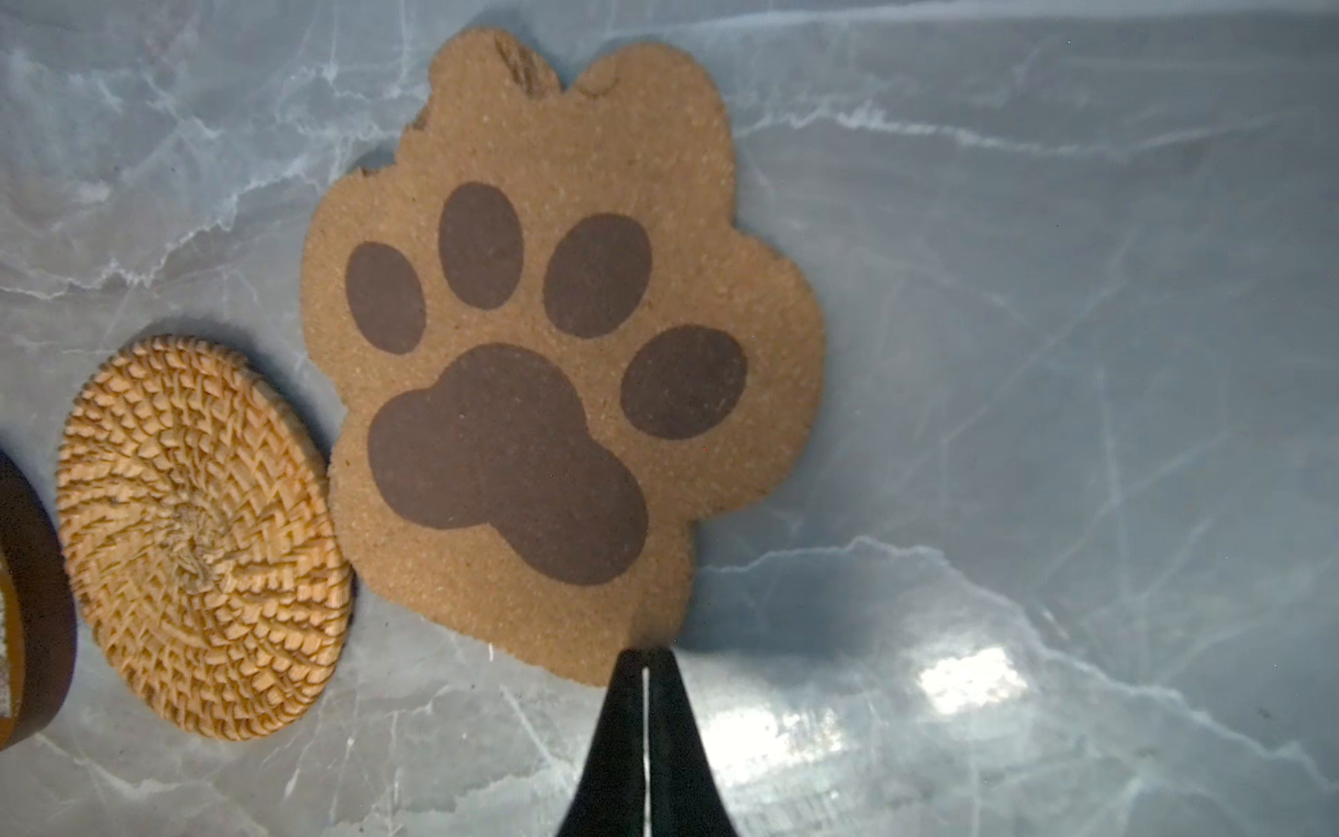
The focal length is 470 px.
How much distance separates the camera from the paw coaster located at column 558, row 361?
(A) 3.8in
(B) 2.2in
A
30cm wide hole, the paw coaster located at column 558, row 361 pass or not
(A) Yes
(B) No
A
